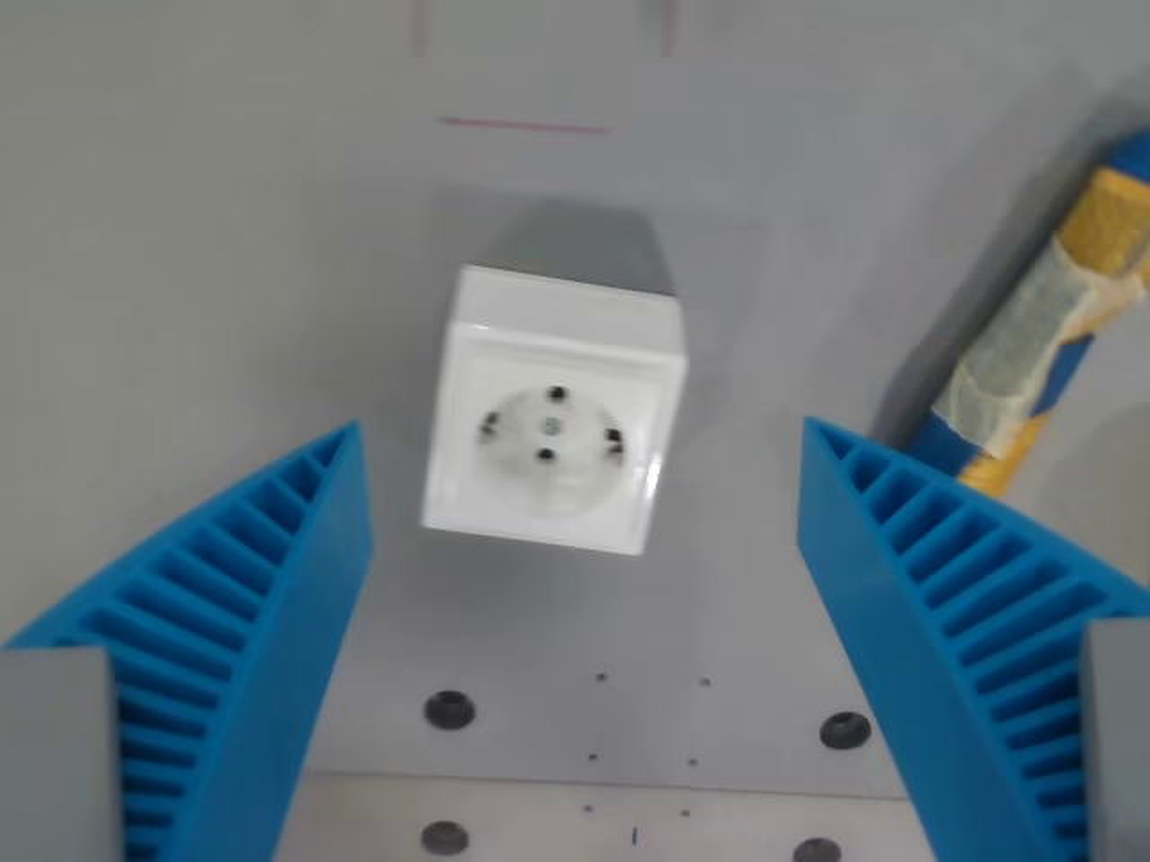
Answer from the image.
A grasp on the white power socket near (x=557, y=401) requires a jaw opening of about 61 millimetres.
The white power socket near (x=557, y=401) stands 50 millimetres high.
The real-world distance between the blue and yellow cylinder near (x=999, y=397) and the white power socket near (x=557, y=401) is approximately 121 millimetres.
